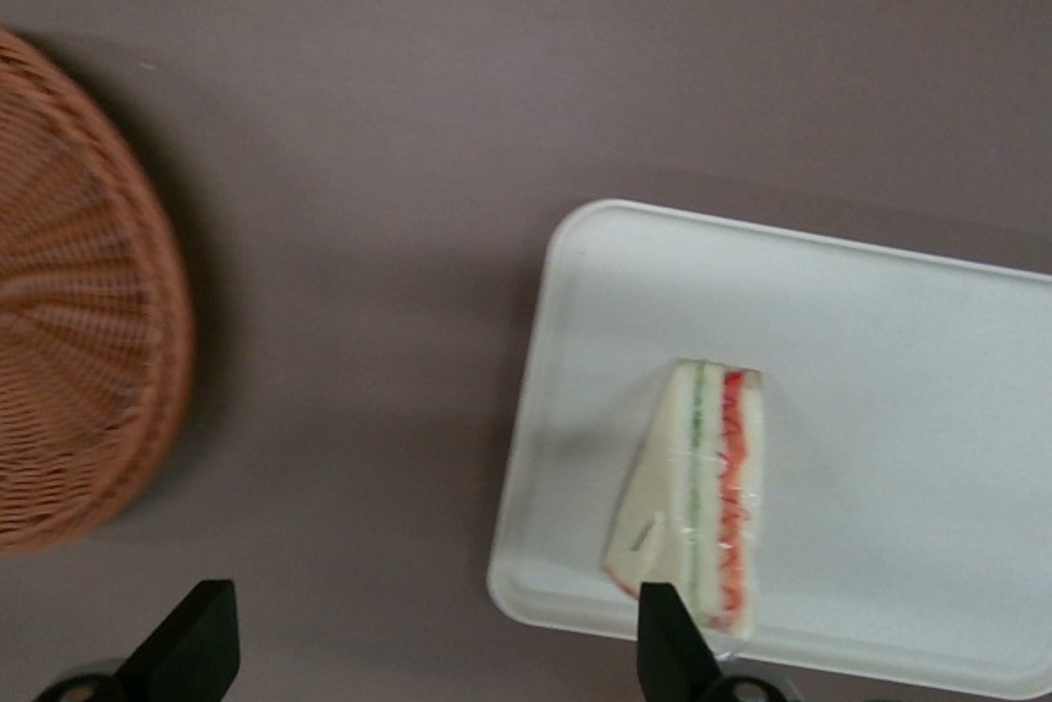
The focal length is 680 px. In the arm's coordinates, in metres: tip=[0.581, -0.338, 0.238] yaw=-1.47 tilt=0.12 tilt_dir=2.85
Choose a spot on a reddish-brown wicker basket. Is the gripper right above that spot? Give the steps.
Reddish-brown wicker basket: pixel (32, 292)
Spot straight below the gripper: (488, 350)
Offset right in the picture ~ -0.252 m
Offset up in the picture ~ 0.037 m
Picture right, in the arm's axes = (cos(yaw), sin(yaw)) = (cos(-1.47), sin(-1.47)) = (0.101, -0.995)
Picture up, in the arm's axes = (-sin(yaw), cos(yaw)) = (0.995, 0.101)
Move = offset right * picture right + offset up * picture up = -0.252 * (0.101, -0.995) + 0.037 * (0.995, 0.101) = (0.011, 0.254) m
Target = tip + move = (0.581, -0.338) + (0.011, 0.254) = (0.592, -0.084) m
Length of the move = sqrt(0.011**2 + 0.254**2) = 0.254 m
Lined up (within 0.02 m)? 0.254 >= 0.02, so no
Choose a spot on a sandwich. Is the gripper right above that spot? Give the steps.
Sandwich: pixel (701, 495)
Spot straight below the gripper: (488, 350)
Offset right in the picture ~ 0.109 m
Offset up in the picture ~ -0.060 m
Picture right, in the arm's axes = (cos(yaw), sin(yaw)) = (cos(-1.47), sin(-1.47)) = (0.101, -0.995)
Picture up, in the arm's axes = (-sin(yaw), cos(yaw)) = (0.995, 0.101)
Move = offset right * picture right + offset up * picture up = 0.109 * (0.101, -0.995) + (-0.060) * (0.995, 0.101) = (-0.049, -0.115) m
Target = tip + move = (0.581, -0.338) + (-0.049, -0.115) = (0.532, -0.453) m
Length of the move = sqrt((-0.049)**2 + (-0.115)**2) = 0.125 m
Lined up (within 0.02 m)? 0.125 >= 0.02, so no
